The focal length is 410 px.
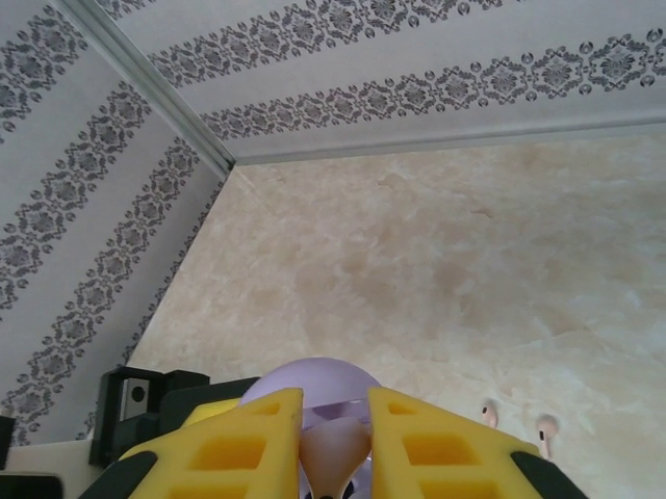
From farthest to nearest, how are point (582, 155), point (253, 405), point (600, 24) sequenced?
1. point (582, 155)
2. point (600, 24)
3. point (253, 405)

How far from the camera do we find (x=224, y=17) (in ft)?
1.889

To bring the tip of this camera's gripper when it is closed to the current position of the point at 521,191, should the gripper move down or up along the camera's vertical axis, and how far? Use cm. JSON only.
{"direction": "up", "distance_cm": 11.2}

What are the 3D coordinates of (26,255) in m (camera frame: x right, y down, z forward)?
(-0.451, 0.002, 0.596)

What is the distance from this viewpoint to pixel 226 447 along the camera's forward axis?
0.236 ft

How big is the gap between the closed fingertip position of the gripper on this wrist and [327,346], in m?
0.427

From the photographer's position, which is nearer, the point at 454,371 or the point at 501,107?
the point at 454,371

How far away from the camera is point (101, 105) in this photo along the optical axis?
673mm

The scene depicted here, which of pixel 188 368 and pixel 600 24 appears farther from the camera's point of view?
pixel 188 368

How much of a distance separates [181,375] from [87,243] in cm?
60.3

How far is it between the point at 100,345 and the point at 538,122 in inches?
30.24

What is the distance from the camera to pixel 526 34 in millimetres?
460

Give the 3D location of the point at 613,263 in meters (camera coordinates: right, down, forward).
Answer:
(0.285, 0.010, 0.413)

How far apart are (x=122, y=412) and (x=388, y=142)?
59.3 centimetres

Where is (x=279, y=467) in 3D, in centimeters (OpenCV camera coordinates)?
(-0.8, 3.2, 6.1)

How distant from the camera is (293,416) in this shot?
0.076 metres

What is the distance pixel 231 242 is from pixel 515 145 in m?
0.469

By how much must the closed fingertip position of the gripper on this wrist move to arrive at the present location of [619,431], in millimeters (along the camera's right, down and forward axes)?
(240, 115, 247)

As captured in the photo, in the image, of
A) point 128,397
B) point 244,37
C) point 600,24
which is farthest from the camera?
point 244,37

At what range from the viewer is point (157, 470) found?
60 millimetres

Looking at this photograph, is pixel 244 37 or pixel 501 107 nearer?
pixel 501 107

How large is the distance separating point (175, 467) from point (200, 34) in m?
0.690

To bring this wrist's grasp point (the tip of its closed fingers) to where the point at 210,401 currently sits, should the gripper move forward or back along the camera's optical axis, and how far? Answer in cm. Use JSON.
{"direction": "forward", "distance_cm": 4.4}

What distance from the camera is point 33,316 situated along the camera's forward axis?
1.999 feet

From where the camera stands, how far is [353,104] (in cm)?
63.9

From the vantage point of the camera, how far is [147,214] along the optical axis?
75.5 centimetres

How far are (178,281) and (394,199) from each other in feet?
1.325
